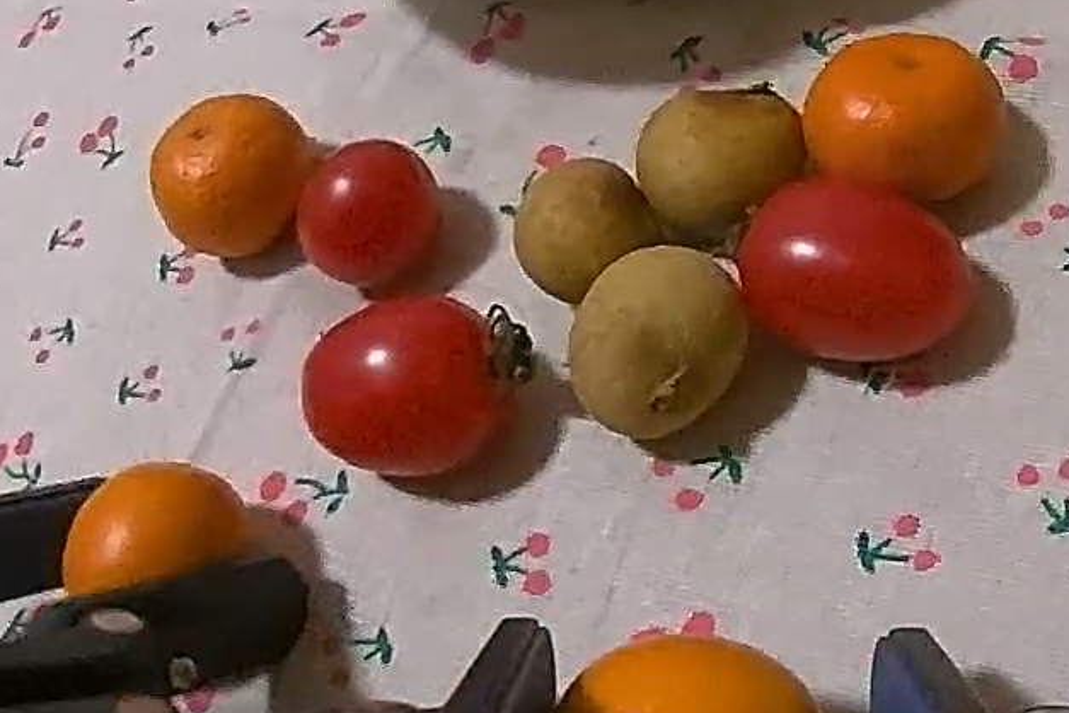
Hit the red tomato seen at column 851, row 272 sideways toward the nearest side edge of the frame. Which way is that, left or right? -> right
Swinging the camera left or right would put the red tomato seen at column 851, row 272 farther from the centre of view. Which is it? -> left
